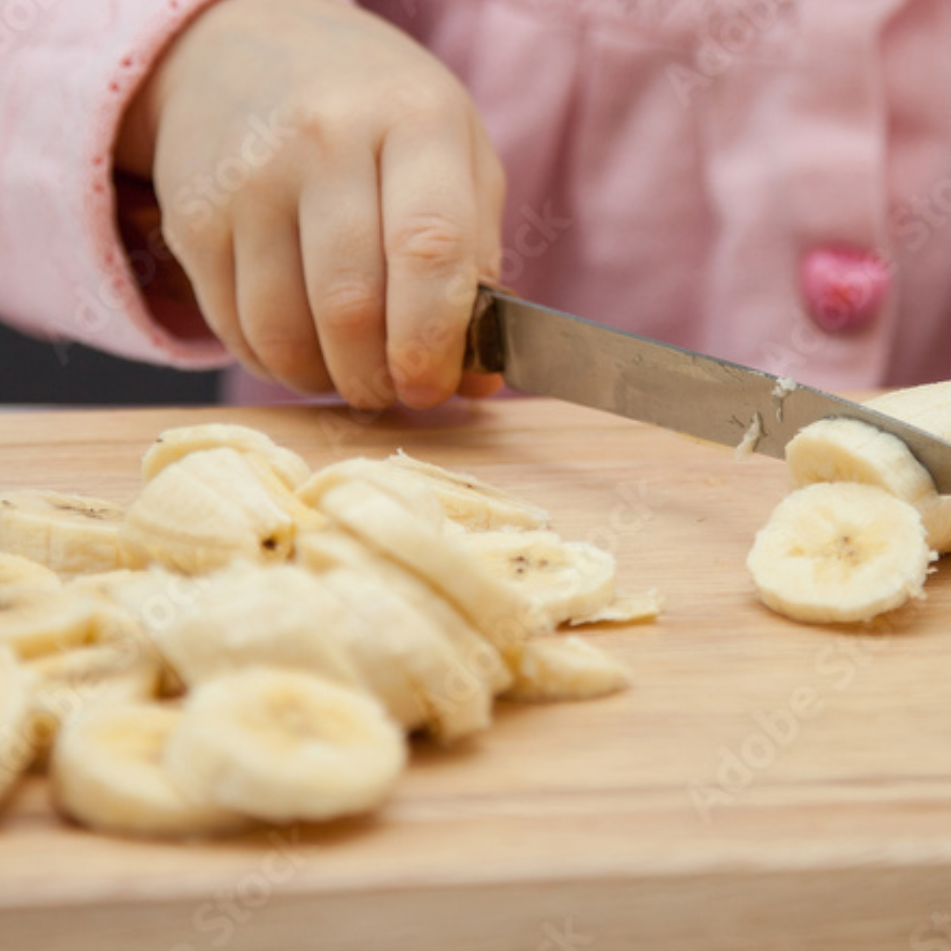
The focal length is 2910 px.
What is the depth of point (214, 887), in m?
0.378
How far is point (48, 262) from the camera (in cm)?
53.2
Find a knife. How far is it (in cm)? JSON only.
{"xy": [680, 387], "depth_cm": 49.5}
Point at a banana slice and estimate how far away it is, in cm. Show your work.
Location: (285, 747)
Edges: (171, 736), (406, 757)
Apparent span = √((406 − 171)² + (757 − 736)²) = 236 px
Actual span ≈ 3.1 cm
Depth = focal length × actual span ÷ apparent span = 2910 × 3.1 ÷ 236 = 38.2 cm
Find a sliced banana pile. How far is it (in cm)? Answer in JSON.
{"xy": [188, 643], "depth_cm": 40.1}
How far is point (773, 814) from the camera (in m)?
0.397
